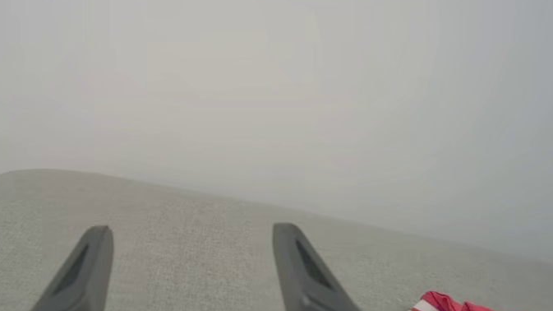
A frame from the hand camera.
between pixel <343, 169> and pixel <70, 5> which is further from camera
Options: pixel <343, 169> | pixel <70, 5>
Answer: pixel <343, 169>
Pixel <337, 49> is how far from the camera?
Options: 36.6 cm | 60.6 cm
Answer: 60.6 cm
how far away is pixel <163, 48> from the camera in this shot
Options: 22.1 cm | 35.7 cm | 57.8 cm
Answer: 57.8 cm
